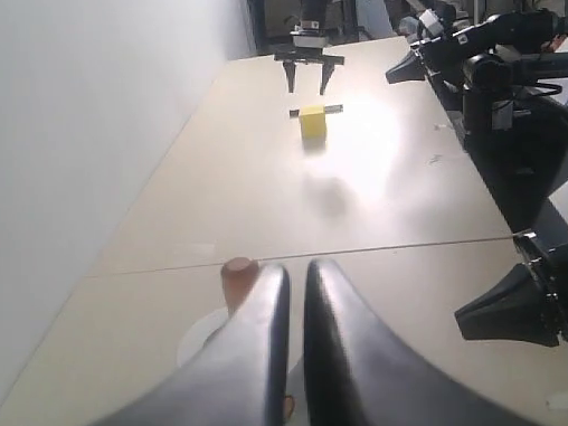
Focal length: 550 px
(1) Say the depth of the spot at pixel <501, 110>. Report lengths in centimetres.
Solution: The camera is 110.0 centimetres from the spot at pixel <501, 110>.
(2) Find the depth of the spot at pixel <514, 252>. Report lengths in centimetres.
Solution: 78.3 centimetres from the camera.
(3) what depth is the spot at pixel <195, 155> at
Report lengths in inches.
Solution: About 51.3 inches.
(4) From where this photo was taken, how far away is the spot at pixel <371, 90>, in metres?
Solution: 1.473 metres or so.
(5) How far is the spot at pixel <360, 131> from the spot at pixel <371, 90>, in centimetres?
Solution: I'd say 27.1 centimetres.
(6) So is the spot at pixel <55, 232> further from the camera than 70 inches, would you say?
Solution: no
